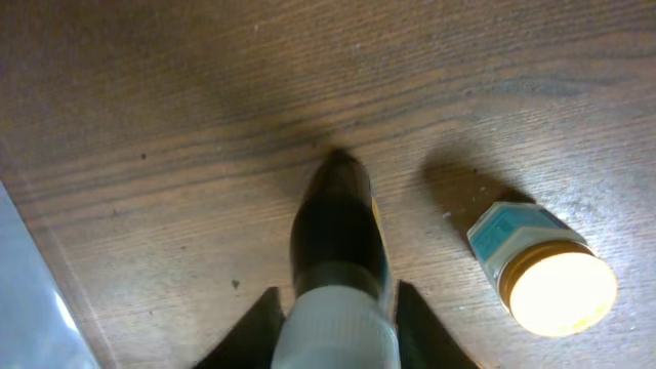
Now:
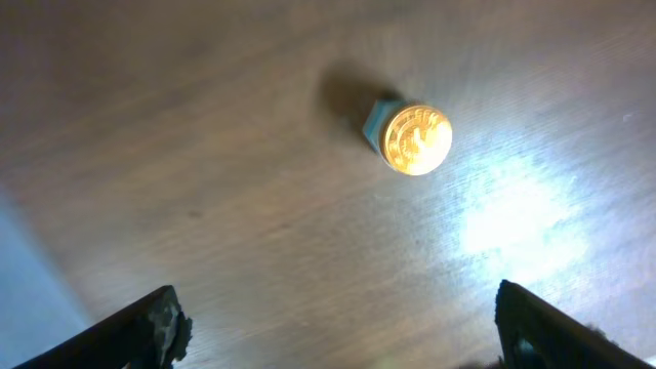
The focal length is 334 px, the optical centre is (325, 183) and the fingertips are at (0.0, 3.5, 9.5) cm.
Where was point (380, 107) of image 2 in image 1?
[501, 212]
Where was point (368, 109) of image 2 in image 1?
[481, 209]
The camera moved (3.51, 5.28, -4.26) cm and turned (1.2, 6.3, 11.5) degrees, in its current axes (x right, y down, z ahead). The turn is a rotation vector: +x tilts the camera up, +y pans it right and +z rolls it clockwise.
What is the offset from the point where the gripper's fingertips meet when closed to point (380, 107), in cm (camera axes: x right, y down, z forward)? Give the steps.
Same point in image 1: (501, 212)
Lens distortion: small
With the camera's turn undone = (501, 212) rotated by (-1.2, -6.3, -11.5) degrees = (460, 187)
Disparity in x = 460 - 380 = 80 px
Pixels from centre = 460 - 325 = 135 px
Depth = (focal length · move right - pixels from centre · move ahead) / disparity = (334 · 3.51 - 135 · (-4.26)) / 80 = (1172.34 - (-575.1)) / 80 = 1747.44 / 80 = 21.8 cm
Right of the camera = (x - centre x) · depth / focal length = (380 - 325) · 21.8 / 334 = 3.6 cm
Down from the camera = (y - centre y) · depth / focal length = (107 - 183) · 21.8 / 334 = -5.0 cm
From the fingertips = (right, down, depth) - fingertips = (3.6, -5.0, 21.8) - (0.0, 3.5, 9.5) = (3.6, -8.5, 12.3) cm
Would the fingertips close on that exact spot? no
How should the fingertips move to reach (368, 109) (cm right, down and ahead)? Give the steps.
Same point in image 1: (481, 209)
Lens distortion: small
With the camera's turn undone = (481, 209) rotated by (-1.2, -6.3, -11.5) degrees = (441, 188)
Disparity in y = 188 - 109 = 79 px
Pixels from centre = 188 - 183 = 5 px
Depth = (focal length · move down - pixels from centre · move ahead) / disparity = (334 · 5.28 - 5 · (-4.26)) / 79 = (1763.52 - (-21.3)) / 79 = 1784.82 / 79 = 22.6 cm
Right of the camera = (x - centre x) · depth / focal length = (368 - 325) · 22.6 / 334 = 2.9 cm
Down from the camera = (y - centre y) · depth / focal length = (109 - 183) · 22.6 / 334 = -5.0 cm
From the fingertips = (right, down, depth) - fingertips = (2.9, -5.0, 22.6) - (0.0, 3.5, 9.5) = (2.9, -8.5, 13.1) cm
Would the fingertips close on that exact spot? no
